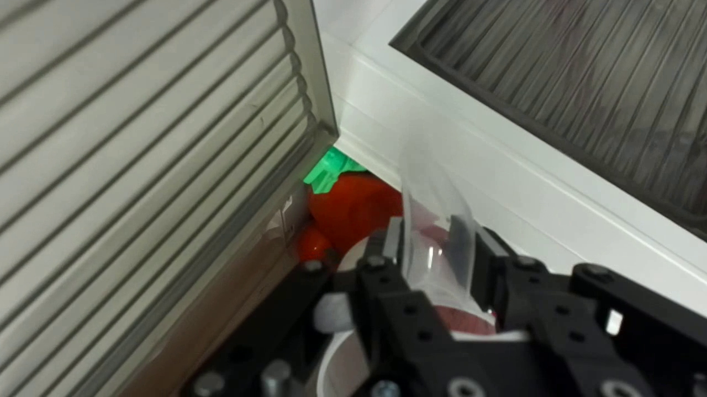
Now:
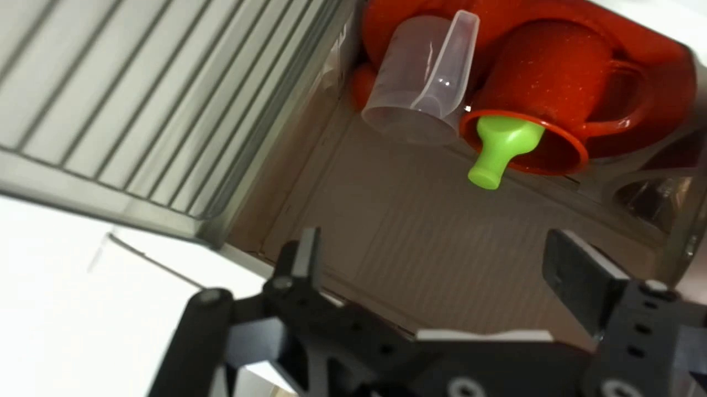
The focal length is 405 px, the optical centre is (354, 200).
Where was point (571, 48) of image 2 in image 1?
hidden
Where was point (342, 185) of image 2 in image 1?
hidden
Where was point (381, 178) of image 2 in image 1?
hidden
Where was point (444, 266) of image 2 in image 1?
out of view
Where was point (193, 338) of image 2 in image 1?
on the gripper
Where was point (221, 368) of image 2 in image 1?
on the gripper
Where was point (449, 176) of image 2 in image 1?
hidden
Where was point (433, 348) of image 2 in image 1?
on the gripper
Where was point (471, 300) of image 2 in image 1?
out of view
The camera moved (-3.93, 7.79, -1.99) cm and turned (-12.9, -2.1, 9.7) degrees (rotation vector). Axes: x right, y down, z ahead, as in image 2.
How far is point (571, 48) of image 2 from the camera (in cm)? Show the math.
Same point in image 1: hidden, so can't triangulate
Estimated depth: about 28.6 cm
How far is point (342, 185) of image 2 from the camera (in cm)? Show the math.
Same point in image 1: hidden, so can't triangulate
Estimated depth: about 46.5 cm
